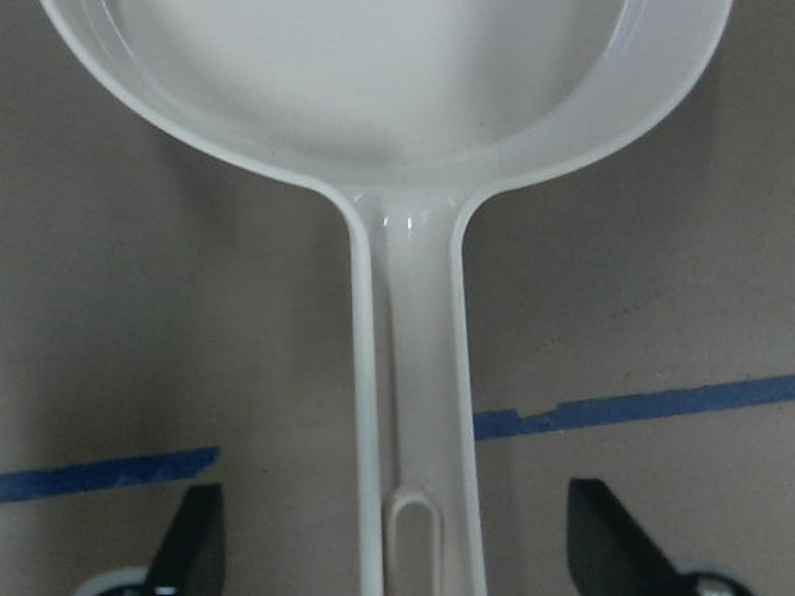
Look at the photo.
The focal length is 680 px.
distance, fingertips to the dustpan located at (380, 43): 15.9 cm
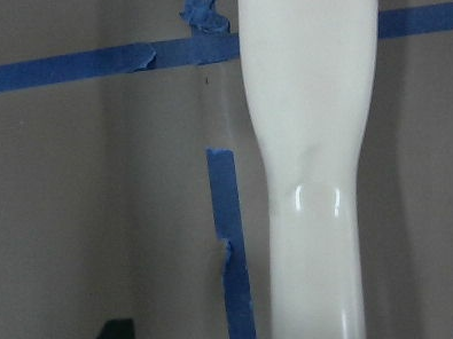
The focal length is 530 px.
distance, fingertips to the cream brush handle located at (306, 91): 7.2 cm
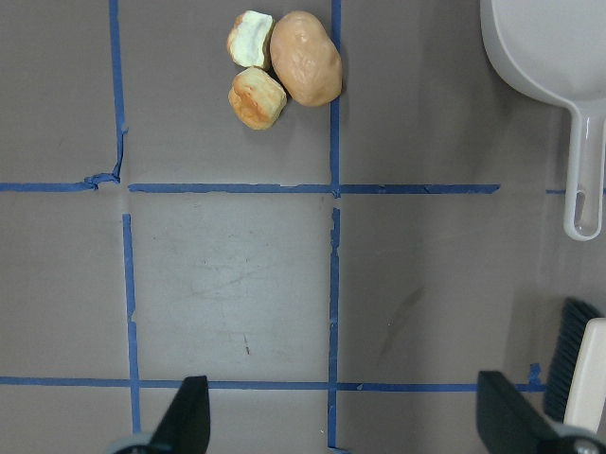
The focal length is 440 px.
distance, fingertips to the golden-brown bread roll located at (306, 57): 34.0 cm
